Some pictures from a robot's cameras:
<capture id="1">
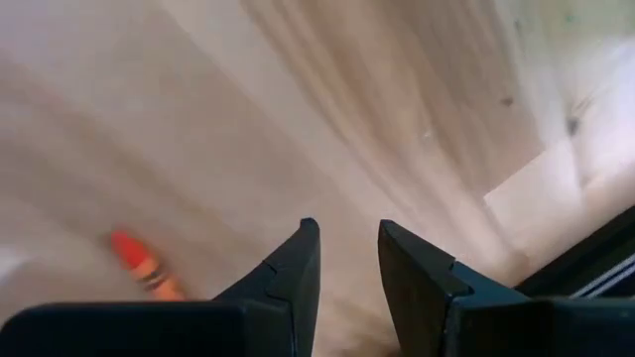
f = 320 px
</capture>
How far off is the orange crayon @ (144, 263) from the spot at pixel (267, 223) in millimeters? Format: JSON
{"estimate_mm": 45}
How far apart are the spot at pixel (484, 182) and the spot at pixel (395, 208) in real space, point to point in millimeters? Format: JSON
{"estimate_mm": 43}
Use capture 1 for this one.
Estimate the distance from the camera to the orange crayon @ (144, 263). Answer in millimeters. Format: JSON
{"estimate_mm": 114}
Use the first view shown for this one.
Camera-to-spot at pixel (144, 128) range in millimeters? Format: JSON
{"estimate_mm": 90}
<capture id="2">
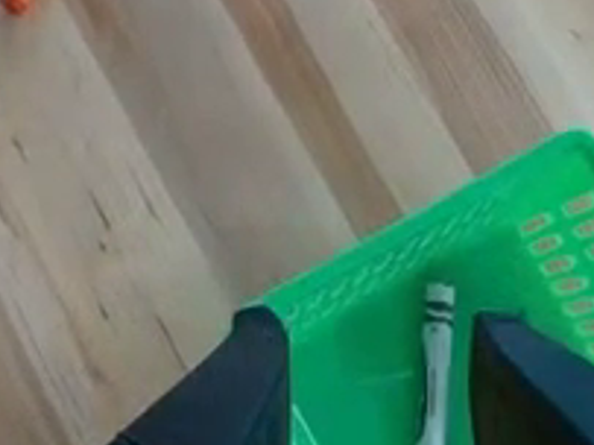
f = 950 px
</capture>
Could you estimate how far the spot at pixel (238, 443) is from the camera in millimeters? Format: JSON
{"estimate_mm": 73}
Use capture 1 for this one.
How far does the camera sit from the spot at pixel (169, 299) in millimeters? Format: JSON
{"estimate_mm": 128}
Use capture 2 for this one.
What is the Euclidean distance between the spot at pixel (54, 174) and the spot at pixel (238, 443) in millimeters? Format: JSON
{"estimate_mm": 222}
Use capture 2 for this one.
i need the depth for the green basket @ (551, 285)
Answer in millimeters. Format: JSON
{"estimate_mm": 295}
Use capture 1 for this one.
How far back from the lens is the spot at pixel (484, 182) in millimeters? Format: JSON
{"estimate_mm": 140}
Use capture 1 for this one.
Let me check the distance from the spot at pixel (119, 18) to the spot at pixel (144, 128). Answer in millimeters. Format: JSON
{"estimate_mm": 28}
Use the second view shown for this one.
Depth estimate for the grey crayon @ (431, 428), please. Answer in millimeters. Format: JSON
{"estimate_mm": 285}
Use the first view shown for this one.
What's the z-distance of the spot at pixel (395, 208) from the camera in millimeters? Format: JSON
{"estimate_mm": 133}
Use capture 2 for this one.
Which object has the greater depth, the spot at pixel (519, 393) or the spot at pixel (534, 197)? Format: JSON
{"estimate": "spot at pixel (534, 197)"}
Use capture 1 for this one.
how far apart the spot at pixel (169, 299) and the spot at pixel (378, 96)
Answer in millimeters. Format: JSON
{"estimate_mm": 113}
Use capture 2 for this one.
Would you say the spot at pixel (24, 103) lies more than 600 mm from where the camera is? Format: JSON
{"estimate": false}
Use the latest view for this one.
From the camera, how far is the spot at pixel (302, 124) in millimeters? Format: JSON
{"estimate_mm": 297}
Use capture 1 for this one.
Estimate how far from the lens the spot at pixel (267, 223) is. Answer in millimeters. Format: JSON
{"estimate_mm": 119}
